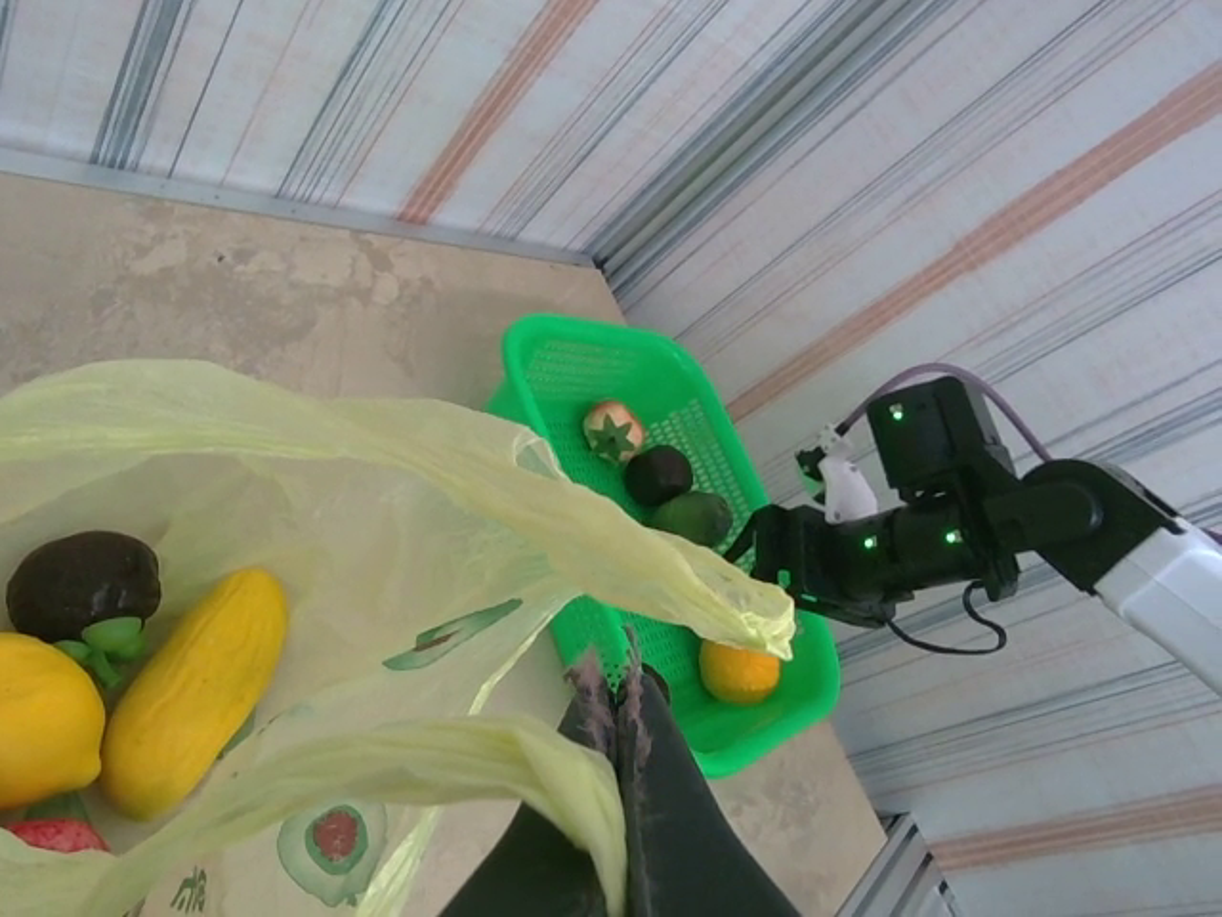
1. Suppose one were moved onto the camera's line of sight to the other, both keeping their distances. Which of the long yellow fruit at 205,679 or the green fruit at 697,516 would do the blocking?
the long yellow fruit
2. In an unmirrored copy of the camera image, which side of the dark fruit at 659,472 would the long yellow fruit at 205,679 appear on: left or right?
left
3. Reading the scene left to right like a line of text, which comes first, the long yellow fruit at 205,679 or the green fruit at 697,516?
the long yellow fruit
4. Of the statements the green fruit at 697,516 is nearer or the long yellow fruit at 205,679 is nearer, regarding closeness to the lens, which one is an error?
the green fruit is nearer
